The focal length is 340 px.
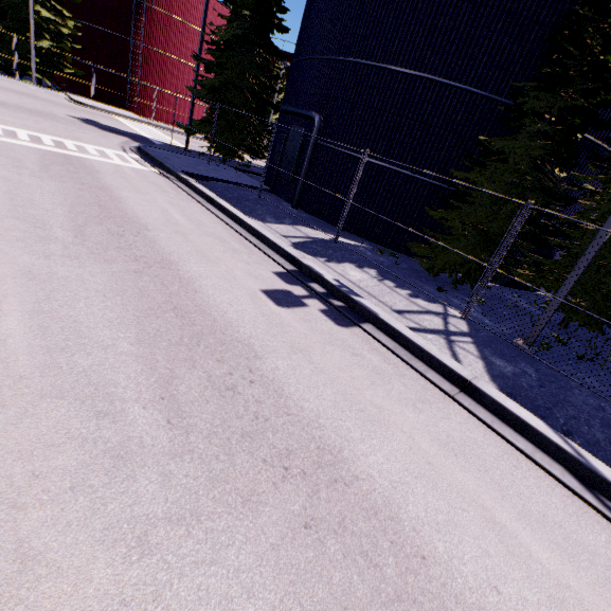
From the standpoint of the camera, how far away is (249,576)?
2.43 meters

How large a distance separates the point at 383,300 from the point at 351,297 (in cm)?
214

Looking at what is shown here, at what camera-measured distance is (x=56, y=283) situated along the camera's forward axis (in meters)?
5.02

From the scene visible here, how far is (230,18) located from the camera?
18252 millimetres

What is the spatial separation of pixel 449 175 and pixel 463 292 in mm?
4667

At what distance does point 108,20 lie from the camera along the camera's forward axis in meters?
32.0

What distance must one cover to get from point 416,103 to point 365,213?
4223mm

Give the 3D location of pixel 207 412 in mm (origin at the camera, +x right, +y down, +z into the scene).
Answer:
(-1070, 1173, 3692)

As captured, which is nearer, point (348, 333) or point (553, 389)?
point (348, 333)

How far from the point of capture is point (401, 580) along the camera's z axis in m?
2.71

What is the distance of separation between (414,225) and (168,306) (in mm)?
11127

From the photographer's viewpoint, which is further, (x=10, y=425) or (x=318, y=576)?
(x=10, y=425)

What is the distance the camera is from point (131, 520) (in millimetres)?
2545

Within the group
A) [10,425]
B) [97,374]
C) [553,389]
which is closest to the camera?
[10,425]

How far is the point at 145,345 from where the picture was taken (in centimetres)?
437

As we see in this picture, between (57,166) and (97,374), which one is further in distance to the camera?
(57,166)

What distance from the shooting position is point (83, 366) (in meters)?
3.75

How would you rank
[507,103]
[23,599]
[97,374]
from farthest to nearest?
[507,103], [97,374], [23,599]

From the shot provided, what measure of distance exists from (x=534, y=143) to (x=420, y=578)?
11.2 metres

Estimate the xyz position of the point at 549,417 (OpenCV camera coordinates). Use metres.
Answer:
(4.46, 2.06, 6.04)

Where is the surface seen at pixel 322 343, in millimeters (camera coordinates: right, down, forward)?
(298, 662, 5783)

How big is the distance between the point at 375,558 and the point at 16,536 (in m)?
2.66

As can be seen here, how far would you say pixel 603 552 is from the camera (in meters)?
3.57
